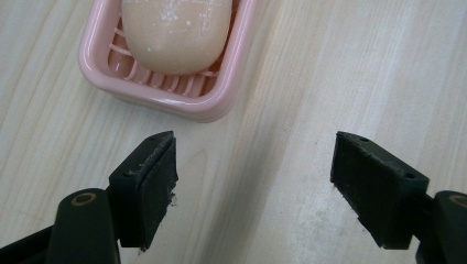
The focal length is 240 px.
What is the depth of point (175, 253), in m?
0.150
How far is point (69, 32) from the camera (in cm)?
16.1
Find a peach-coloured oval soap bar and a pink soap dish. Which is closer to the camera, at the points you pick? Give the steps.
Peach-coloured oval soap bar: pixel (175, 30), depth ≈ 11.3 cm
Pink soap dish: pixel (189, 89), depth ≈ 14.6 cm
Depths: 11.3 < 14.6
Closer: peach-coloured oval soap bar
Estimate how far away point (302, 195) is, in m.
0.150
